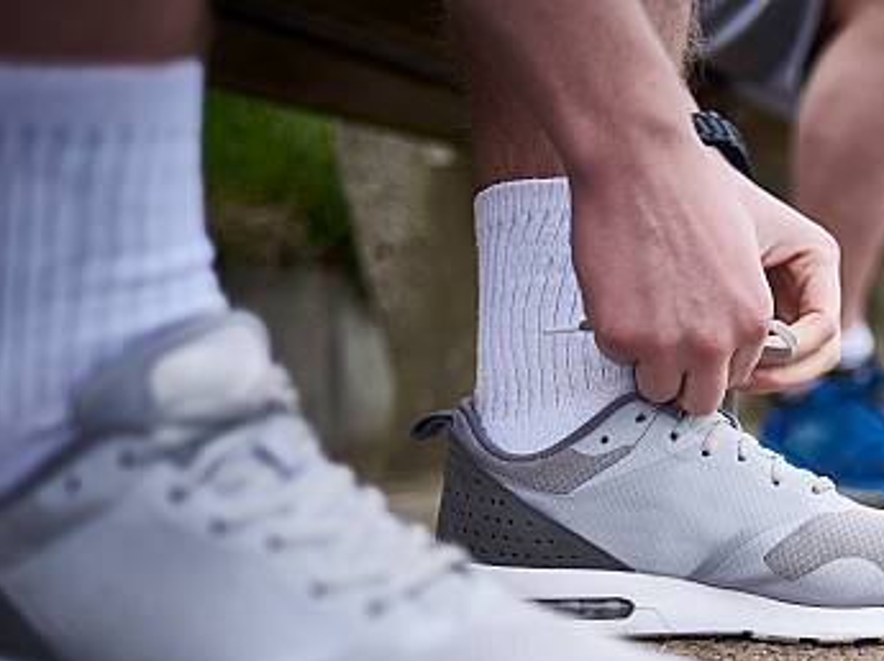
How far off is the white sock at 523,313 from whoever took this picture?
1120 millimetres
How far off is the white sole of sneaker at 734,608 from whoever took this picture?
1128 millimetres
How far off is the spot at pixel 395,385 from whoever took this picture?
1982 millimetres
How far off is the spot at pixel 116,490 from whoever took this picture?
859 millimetres
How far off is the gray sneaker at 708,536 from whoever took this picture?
1115 millimetres
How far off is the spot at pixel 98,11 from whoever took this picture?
845 millimetres
